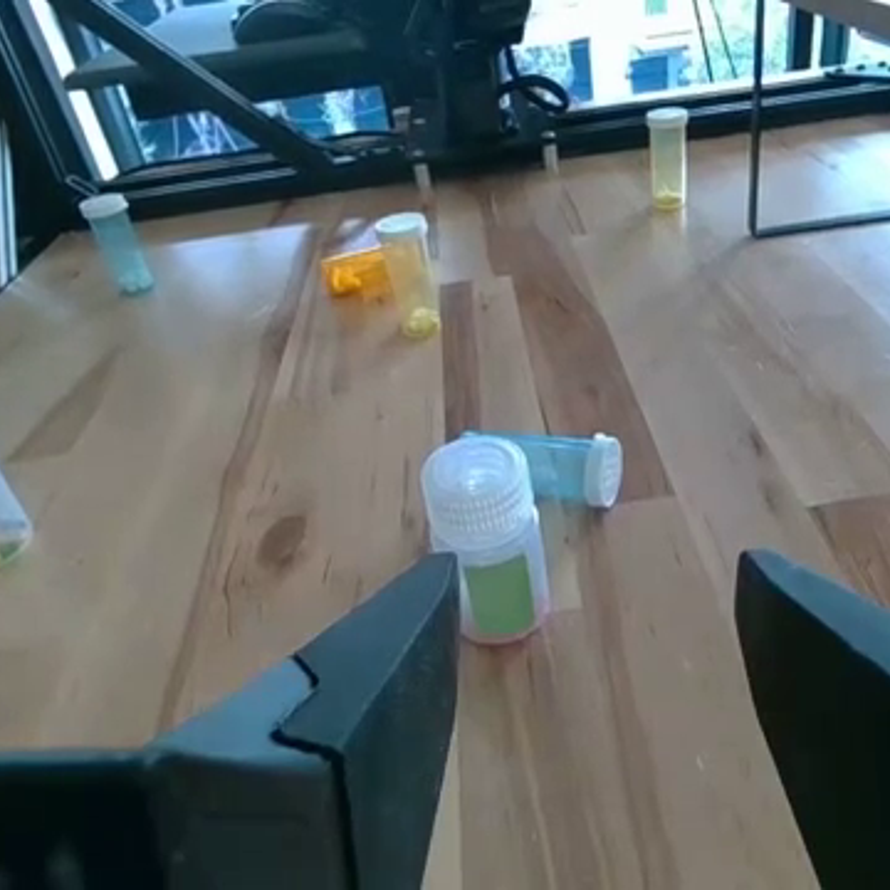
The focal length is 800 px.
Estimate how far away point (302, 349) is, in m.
0.442
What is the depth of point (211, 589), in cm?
29.4
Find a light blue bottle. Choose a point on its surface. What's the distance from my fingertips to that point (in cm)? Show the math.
Where the fingertips would meet: pixel (611, 584), depth ~ 10.9 cm
Light blue bottle: pixel (105, 208), depth ~ 52.6 cm
Forward = object depth - fingertip depth = 52.6 - 10.9 = 41.7 cm
Right of the fingertips ~ -29.4 cm
Down from the fingertips ~ -17.7 cm
Total distance = sqrt(forward**2 + right**2 + down**2) = sqrt(41.7**2 + (-29.4)**2 + (-17.7)**2) = 54.0 cm
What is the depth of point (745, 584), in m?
0.102
